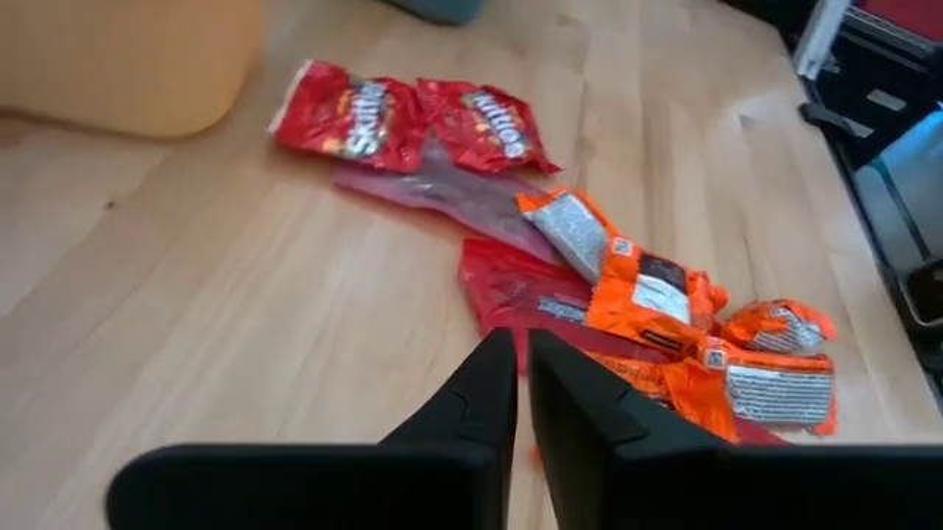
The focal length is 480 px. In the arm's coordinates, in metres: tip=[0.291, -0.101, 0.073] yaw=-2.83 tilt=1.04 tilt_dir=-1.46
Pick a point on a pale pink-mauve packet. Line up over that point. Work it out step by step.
Pale pink-mauve packet: pixel (473, 198)
Where the gripper would land: (431, 454)
Gap right in the image ≈ 0.012 m
Gap up in the image ≈ 0.124 m
Image right, in the arm's axes = (cos(yaw), sin(yaw)) = (cos(-2.83), sin(-2.83)) = (-0.952, -0.307)
Image up, in the arm's axes = (-sin(yaw), cos(yaw)) = (0.307, -0.952)
Move = gap right × image right + gap up × image up = 0.012 × (-0.952, -0.307) + 0.124 × (0.307, -0.952) = (0.027, -0.122) m
Goal = tip + move = (0.291, -0.101) + (0.027, -0.122) = (0.318, -0.223) m
Distance to move = √(0.027² + (-0.122)²) = 0.125 m
Lined up before moving (within 0.02 m)? 0.125 ≥ 0.02, so no
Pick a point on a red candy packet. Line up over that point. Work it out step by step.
Red candy packet: pixel (351, 118)
Where the gripper would land: (431, 454)
Gap right in the image ≈ -0.054 m
Gap up in the image ≈ 0.151 m
Image right, in the arm's axes = (cos(yaw), sin(yaw)) = (cos(-2.83), sin(-2.83)) = (-0.952, -0.307)
Image up, in the arm's axes = (-sin(yaw), cos(yaw)) = (0.307, -0.952)
Move = gap right × image right + gap up × image up = -0.054 × (-0.952, -0.307) + 0.151 × (0.307, -0.952) = (0.098, -0.127) m
Goal = tip + move = (0.291, -0.101) + (0.098, -0.127) = (0.389, -0.228) m
Distance to move = √(0.098² + (-0.127)²) = 0.160 m
Lined up before moving (within 0.02 m)? 0.160 ≥ 0.02, so no
